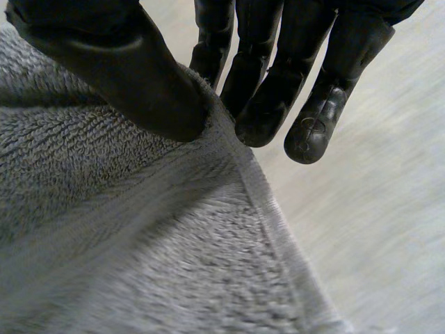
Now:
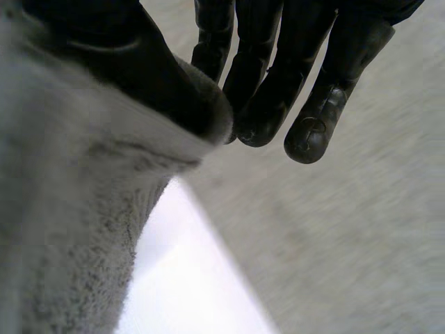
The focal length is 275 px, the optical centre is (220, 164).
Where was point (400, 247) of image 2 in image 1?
[327, 304]
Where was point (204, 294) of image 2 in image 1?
out of view
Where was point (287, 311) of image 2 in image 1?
out of view
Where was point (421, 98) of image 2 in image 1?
[327, 164]
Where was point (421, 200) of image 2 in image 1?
[338, 257]
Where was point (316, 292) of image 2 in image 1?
out of view
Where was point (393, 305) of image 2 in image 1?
out of view
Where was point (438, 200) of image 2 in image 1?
[352, 256]
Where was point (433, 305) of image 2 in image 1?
out of view
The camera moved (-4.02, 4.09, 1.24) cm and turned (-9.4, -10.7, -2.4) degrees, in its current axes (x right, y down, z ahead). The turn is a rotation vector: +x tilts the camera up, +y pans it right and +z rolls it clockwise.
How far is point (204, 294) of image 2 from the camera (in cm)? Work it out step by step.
In image 1: out of view, so can't triangulate
Depth ~ 47.8 cm
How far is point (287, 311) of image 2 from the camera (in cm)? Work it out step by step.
In image 1: out of view, so can't triangulate
Depth ~ 58.9 cm
